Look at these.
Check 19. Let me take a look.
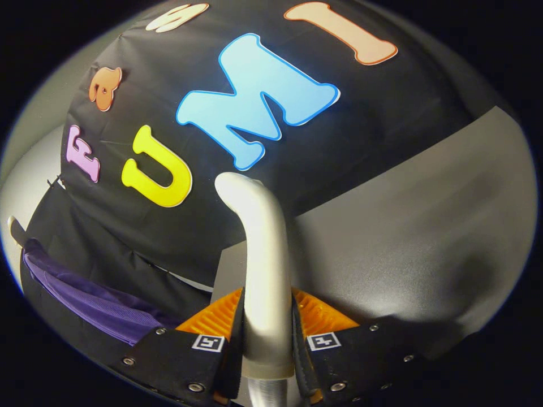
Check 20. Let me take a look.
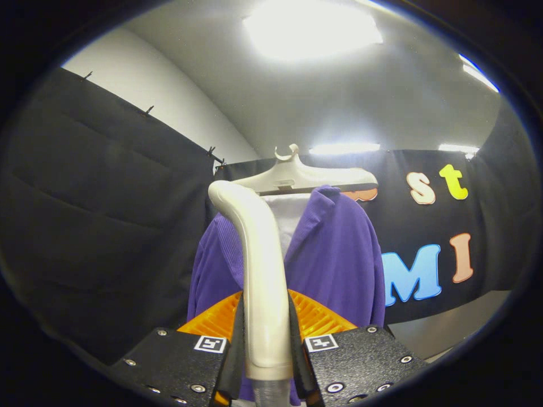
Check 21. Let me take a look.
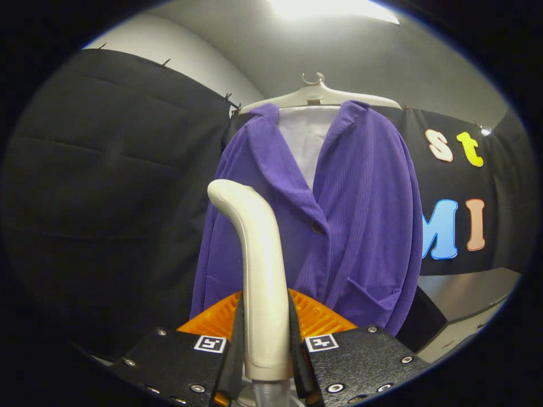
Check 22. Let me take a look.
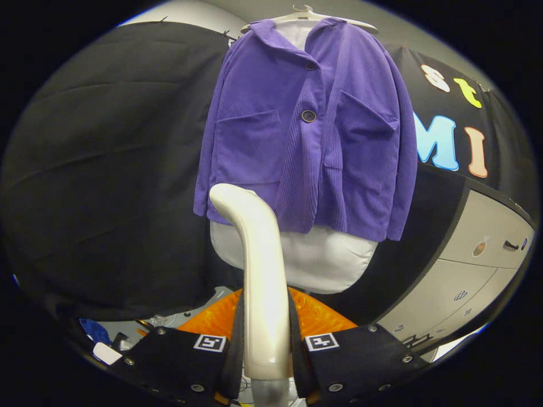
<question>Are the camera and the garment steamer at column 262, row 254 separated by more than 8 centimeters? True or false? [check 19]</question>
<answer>True.</answer>
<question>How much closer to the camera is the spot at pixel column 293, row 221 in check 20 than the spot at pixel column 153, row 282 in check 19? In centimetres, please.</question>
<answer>37.2 centimeters.</answer>
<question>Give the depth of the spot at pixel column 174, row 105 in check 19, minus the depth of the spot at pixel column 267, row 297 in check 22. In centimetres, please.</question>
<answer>30.0 centimeters.</answer>
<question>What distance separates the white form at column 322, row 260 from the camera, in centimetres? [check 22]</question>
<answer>About 29.6 centimeters.</answer>
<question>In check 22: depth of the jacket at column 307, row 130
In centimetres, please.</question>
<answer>About 24.6 centimeters.</answer>
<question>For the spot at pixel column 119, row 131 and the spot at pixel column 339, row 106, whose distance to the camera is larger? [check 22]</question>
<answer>The spot at pixel column 119, row 131.</answer>
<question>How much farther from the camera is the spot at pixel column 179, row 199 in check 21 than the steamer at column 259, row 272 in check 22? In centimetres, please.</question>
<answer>69.3 centimeters.</answer>
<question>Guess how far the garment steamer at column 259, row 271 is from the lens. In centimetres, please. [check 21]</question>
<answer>About 11.6 centimeters.</answer>
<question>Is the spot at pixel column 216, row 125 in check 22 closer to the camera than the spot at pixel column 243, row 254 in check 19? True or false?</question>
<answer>False.</answer>
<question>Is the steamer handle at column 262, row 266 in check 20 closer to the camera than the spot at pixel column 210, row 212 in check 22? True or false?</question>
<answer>True.</answer>
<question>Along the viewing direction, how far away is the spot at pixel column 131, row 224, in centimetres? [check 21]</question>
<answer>About 57.9 centimeters.</answer>
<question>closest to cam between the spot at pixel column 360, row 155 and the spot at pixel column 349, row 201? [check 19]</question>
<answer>The spot at pixel column 349, row 201.</answer>
